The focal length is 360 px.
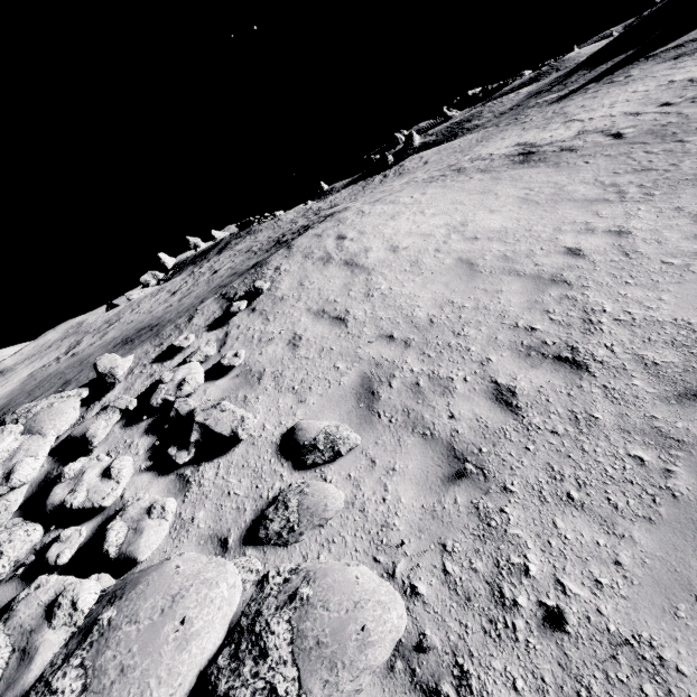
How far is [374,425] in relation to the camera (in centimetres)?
519

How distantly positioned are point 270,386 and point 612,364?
5286 millimetres

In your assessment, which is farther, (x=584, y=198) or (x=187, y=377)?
(x=584, y=198)

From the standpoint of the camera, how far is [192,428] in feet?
19.1

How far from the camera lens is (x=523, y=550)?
3.49 meters

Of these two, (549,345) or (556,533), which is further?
(549,345)

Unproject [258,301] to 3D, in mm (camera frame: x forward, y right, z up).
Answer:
(9564, -2413, 1249)

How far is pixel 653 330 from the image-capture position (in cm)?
497

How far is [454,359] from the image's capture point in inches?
225

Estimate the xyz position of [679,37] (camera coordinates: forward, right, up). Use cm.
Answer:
(2698, 2518, 2368)

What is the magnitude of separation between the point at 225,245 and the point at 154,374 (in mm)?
35307

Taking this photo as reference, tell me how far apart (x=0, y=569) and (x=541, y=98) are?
50.2 m

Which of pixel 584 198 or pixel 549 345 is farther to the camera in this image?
pixel 584 198

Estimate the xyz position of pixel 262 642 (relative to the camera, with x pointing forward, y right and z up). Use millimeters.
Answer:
(3319, -788, -2695)

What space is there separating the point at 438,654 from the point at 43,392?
44.6 ft

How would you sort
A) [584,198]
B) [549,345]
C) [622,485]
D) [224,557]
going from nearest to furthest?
[622,485], [224,557], [549,345], [584,198]

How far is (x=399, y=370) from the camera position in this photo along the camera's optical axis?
5916mm

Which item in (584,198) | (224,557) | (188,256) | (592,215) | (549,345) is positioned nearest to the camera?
(224,557)

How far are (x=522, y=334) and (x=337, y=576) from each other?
4.32 m

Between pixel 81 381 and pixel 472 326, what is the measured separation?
10.2 metres

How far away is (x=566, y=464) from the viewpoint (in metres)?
3.97

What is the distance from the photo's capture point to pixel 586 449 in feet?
13.2

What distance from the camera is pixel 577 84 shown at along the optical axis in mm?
32423
